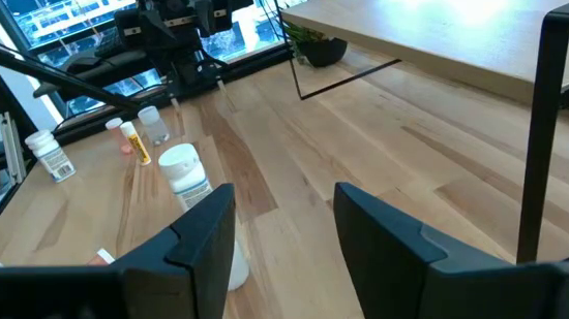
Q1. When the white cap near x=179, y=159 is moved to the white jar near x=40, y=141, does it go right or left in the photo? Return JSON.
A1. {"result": "left"}

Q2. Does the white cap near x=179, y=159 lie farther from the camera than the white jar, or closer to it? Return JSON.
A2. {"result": "closer"}

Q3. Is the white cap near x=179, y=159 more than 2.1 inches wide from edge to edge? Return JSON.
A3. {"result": false}

